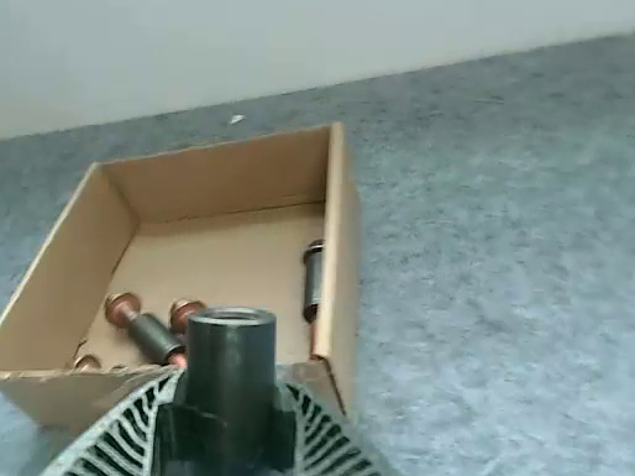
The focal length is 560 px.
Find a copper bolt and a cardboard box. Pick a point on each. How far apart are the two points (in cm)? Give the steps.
Copper bolt: pixel (121, 308), depth ~ 29.2 cm
Cardboard box: pixel (213, 224), depth ~ 34.7 cm
Gap in the image plane ~ 6.6 cm
Depth gap = 34.7 - 29.2 = 5.5 cm
Straight-line distance = sqrt(gap in the image plane**2 + depth gap**2) = sqrt(6.6**2 + 5.5**2) = 8.6 cm
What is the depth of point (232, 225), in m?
0.341
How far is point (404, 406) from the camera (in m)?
0.227
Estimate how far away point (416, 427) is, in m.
0.219
